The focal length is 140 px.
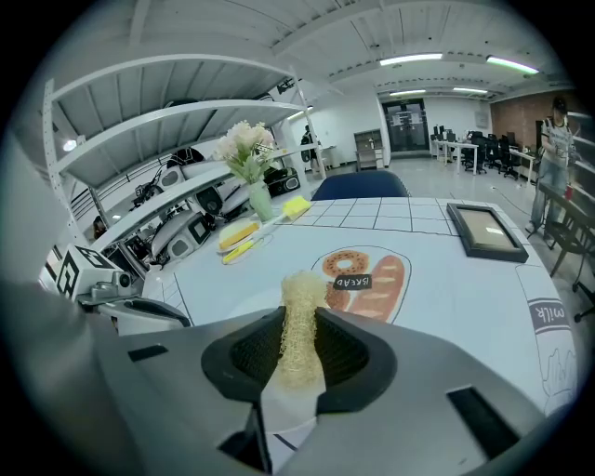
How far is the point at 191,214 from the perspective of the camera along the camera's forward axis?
31.82 inches

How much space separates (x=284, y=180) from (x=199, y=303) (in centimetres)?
134.6

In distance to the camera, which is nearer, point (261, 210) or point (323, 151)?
point (261, 210)

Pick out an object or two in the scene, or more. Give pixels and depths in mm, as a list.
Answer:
- pale yellow scrubber [302, 298]: 101 mm

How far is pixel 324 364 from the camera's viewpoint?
0.078 meters

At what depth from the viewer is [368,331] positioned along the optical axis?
0.061 meters

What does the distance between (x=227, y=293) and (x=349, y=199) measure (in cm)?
38.9

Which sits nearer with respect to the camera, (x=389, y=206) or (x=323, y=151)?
(x=389, y=206)

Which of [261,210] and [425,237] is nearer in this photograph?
[425,237]

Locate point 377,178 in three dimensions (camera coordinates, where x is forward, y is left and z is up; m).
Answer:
(0.379, -0.238, 0.187)

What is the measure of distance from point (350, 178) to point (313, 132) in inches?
51.27

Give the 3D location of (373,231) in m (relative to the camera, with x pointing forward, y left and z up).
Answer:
(0.237, -0.132, 0.014)

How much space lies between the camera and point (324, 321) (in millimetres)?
83

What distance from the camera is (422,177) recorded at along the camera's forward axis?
96.77 inches

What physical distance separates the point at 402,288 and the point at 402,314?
1.30 inches

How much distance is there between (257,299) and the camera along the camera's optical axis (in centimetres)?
17.7

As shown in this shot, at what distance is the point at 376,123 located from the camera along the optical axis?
3.117 metres

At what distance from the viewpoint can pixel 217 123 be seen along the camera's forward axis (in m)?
0.815
